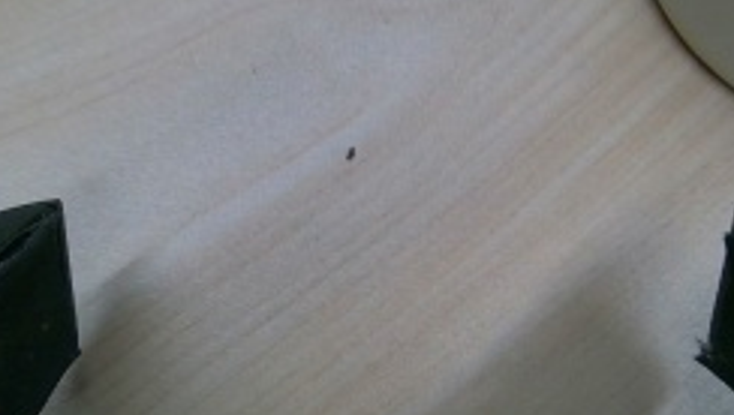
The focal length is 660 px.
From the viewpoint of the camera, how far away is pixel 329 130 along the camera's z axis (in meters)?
0.113

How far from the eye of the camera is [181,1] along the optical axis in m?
0.119

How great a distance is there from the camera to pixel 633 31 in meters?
0.123

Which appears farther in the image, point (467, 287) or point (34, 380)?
point (467, 287)

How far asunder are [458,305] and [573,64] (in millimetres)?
50

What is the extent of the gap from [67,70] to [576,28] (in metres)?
0.093

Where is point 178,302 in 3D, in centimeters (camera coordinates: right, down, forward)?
(-3.0, 1.5, 10.3)

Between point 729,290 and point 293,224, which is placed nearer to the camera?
point 729,290

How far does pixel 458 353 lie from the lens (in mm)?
104

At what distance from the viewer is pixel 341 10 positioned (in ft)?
0.395

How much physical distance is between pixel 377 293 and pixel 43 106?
66 millimetres

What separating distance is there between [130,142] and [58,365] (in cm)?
4.0

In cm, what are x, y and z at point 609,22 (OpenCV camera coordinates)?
(4.5, -3.5, 12.4)

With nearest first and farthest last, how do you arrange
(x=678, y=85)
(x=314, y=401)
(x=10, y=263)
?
(x=10, y=263) → (x=314, y=401) → (x=678, y=85)

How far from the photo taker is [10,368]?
0.071 m

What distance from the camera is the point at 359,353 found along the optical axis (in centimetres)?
10.2

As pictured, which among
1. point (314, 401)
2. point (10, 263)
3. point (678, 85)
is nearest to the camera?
point (10, 263)

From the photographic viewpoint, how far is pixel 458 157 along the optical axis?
0.113m

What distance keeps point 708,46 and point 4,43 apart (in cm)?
12.6

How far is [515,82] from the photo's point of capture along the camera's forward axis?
0.388 feet

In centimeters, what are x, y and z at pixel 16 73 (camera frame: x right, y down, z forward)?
(-6.2, -2.4, 11.2)

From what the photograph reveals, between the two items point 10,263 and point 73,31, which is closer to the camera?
point 10,263
